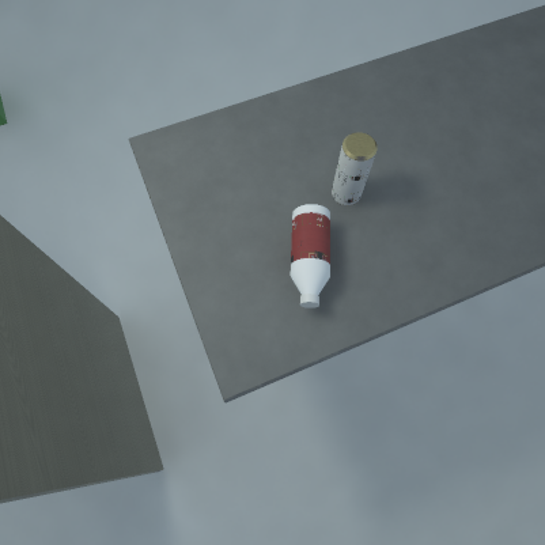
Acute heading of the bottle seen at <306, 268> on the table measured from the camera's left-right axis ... 87°
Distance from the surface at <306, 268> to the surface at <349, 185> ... 16.5 centimeters
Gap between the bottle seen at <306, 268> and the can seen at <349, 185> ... 4.5 centimeters
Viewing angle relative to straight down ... 23°
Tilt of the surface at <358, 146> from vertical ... 90°
